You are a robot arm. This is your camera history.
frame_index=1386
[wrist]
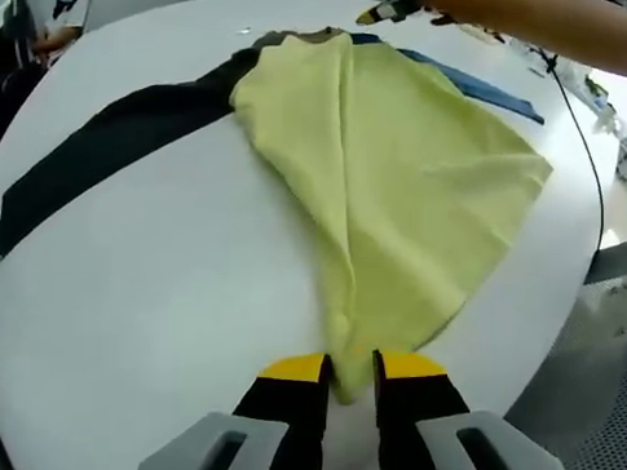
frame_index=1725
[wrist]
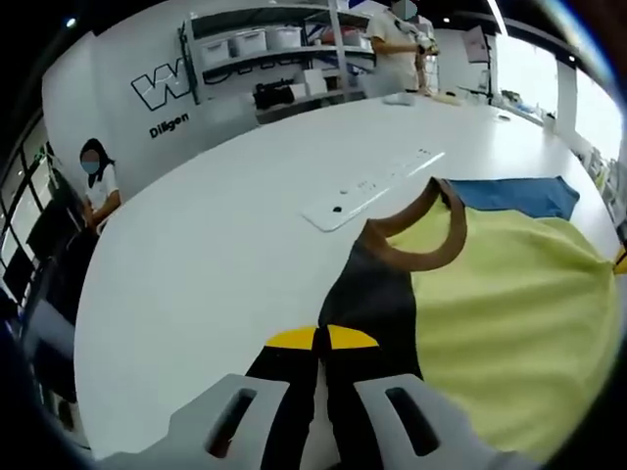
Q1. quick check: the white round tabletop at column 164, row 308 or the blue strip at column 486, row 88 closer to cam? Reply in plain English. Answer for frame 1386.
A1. Out of the white round tabletop at column 164, row 308 and the blue strip at column 486, row 88, closest to the camera is the white round tabletop.

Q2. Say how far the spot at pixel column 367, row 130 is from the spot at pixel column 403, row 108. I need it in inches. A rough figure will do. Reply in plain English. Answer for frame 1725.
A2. The distance of the spot at pixel column 367, row 130 from the spot at pixel column 403, row 108 is about 14 inches.

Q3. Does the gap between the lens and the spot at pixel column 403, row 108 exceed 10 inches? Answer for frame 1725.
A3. yes

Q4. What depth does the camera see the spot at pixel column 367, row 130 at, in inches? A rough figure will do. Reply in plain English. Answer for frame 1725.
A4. Seen from the camera, the spot at pixel column 367, row 130 lies at a depth of 18 inches.

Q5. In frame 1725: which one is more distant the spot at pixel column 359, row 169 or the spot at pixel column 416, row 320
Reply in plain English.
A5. Out of the spot at pixel column 359, row 169 and the spot at pixel column 416, row 320, the one further from the camera is the spot at pixel column 359, row 169.

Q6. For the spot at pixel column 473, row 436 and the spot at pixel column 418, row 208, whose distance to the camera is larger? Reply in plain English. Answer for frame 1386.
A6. When the spot at pixel column 473, row 436 and the spot at pixel column 418, row 208 are compared by camera distance, the farther is the spot at pixel column 418, row 208.

